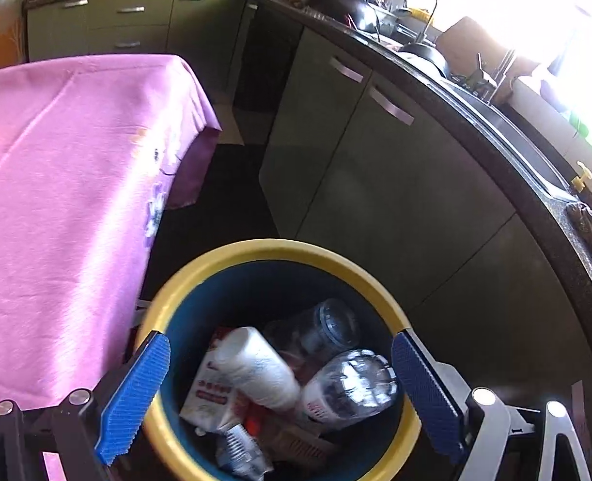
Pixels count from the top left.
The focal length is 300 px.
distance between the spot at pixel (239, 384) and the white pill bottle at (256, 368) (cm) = 2.1
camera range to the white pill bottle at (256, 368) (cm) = 21.3
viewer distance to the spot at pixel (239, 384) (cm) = 21.4
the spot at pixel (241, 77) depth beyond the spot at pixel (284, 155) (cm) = 38.0
